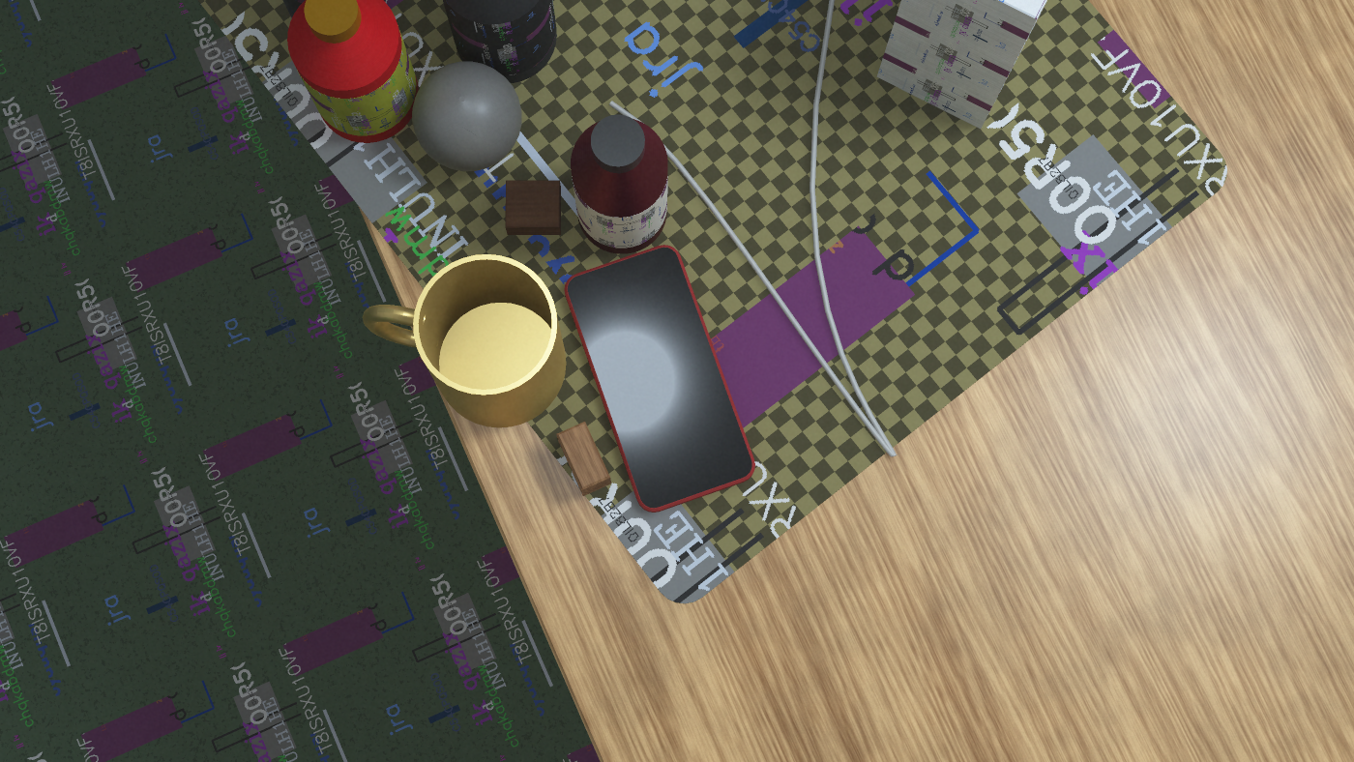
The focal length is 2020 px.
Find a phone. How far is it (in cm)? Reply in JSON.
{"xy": [659, 378], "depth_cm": 122.9}
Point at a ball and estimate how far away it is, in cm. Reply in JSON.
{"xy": [466, 116], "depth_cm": 120.0}
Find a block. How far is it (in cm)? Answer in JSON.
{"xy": [533, 207], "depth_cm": 123.7}
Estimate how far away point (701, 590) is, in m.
1.214
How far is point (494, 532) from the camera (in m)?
1.881
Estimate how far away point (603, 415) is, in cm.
123.3
